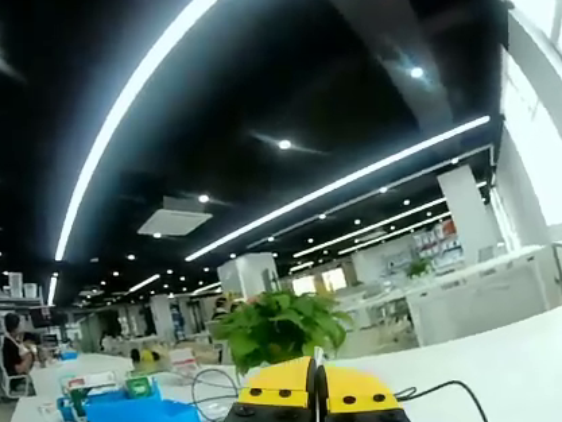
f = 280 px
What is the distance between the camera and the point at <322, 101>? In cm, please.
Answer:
278.8cm
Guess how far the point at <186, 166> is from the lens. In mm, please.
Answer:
3330mm
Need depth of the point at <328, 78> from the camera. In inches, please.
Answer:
98.8in
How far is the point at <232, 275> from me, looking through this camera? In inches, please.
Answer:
189.5in
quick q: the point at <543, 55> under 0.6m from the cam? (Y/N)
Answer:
N
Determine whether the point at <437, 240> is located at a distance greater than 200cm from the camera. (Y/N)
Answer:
Y
